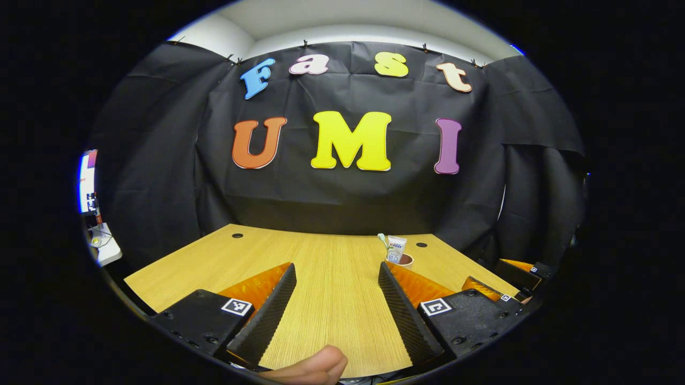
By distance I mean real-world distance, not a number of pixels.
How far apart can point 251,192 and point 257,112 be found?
1.483ft

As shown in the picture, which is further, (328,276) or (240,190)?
(240,190)

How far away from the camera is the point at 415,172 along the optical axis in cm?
71.5

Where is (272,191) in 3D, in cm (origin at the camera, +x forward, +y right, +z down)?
(72.8, -30.8, -3.2)

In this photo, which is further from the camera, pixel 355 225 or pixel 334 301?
pixel 355 225

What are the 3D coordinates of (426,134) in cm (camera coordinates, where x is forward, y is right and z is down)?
(70.1, 41.7, -34.6)

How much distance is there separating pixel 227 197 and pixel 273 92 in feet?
2.11

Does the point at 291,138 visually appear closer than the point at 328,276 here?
No

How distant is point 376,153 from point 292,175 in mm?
379

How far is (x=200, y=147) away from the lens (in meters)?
0.66

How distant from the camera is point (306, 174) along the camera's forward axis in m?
0.72

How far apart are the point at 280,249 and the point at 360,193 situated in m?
0.42

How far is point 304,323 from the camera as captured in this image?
0.829 ft

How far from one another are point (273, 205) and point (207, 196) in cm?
40.0

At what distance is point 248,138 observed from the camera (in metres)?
0.69

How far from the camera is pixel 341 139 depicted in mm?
688

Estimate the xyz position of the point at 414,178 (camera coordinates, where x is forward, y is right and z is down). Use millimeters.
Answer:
(721, 335, -96)

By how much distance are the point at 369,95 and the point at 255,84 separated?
61.0cm

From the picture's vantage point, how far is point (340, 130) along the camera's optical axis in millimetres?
682

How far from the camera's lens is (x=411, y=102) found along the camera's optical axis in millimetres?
683

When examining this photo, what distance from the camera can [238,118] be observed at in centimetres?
66.5
